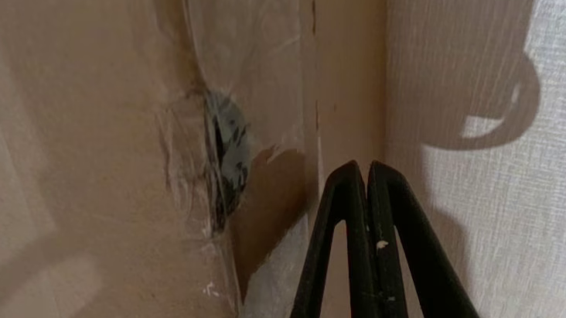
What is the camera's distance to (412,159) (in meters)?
0.220

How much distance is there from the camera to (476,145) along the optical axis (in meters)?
0.205

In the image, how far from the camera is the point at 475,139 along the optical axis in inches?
8.04

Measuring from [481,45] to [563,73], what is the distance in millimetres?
32

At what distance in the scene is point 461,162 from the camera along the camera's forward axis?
211 mm

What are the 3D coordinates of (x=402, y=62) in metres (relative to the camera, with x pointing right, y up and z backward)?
(0.049, 0.039, -0.202)

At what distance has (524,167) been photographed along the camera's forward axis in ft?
0.659

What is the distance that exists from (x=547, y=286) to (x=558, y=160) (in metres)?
0.068

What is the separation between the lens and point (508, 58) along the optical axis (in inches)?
7.27

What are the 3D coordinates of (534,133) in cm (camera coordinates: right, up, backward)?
(10.1, 1.0, -19.3)

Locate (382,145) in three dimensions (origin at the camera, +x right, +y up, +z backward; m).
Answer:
(0.043, 0.006, -0.214)

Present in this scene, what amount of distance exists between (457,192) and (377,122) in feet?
0.172

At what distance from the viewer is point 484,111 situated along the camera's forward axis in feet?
0.648

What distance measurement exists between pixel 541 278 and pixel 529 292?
0.010 metres

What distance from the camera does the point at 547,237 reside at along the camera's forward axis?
0.692 ft

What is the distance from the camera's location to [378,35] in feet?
0.623
